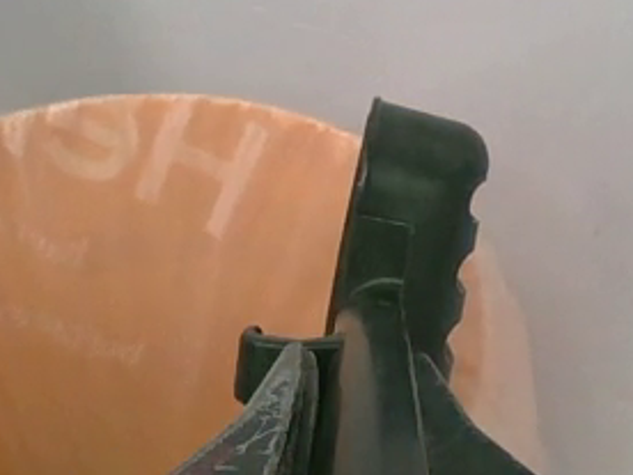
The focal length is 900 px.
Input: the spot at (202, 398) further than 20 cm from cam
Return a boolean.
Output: true
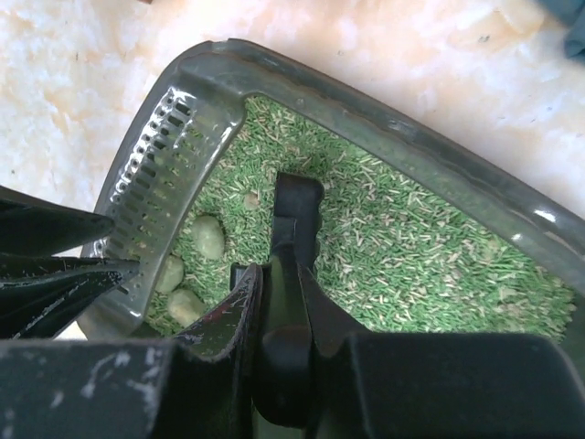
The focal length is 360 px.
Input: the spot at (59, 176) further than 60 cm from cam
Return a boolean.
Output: false
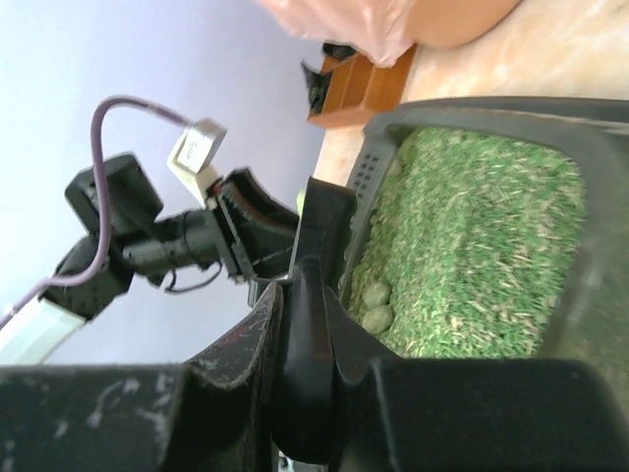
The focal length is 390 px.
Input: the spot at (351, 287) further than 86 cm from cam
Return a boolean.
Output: false
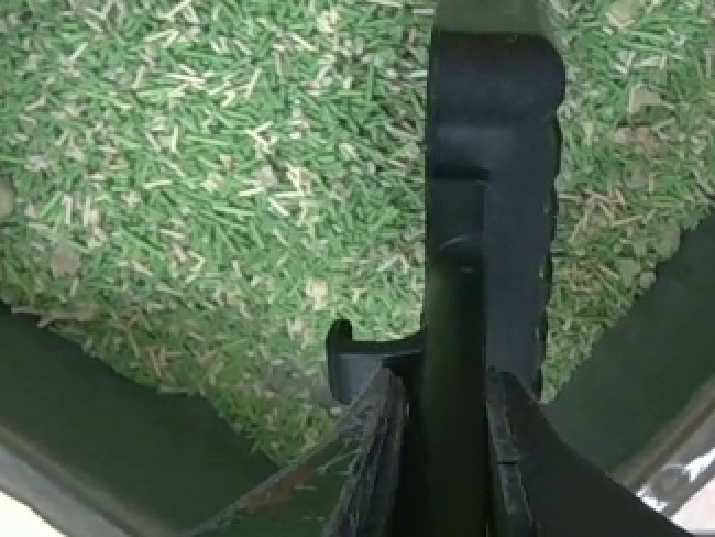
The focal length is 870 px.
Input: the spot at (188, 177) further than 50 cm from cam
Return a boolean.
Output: false
